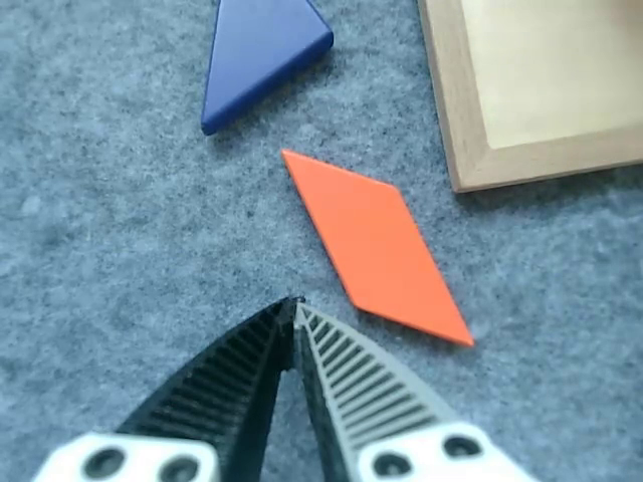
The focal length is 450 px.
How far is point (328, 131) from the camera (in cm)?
13.4
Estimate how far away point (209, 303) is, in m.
0.133
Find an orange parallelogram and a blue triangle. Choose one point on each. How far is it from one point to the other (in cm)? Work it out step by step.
Orange parallelogram: at (382, 246), depth ≈ 12.2 cm
Blue triangle: at (262, 51), depth ≈ 12.7 cm
Offset across the image ≈ 6.3 cm
Depth offset = 12.7 - 12.2 = 0.5 cm
Straight-line distance = √(offset across the image² + depth offset²) = √(6.3² + 0.5²) = 6.3 cm
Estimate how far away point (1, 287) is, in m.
0.136
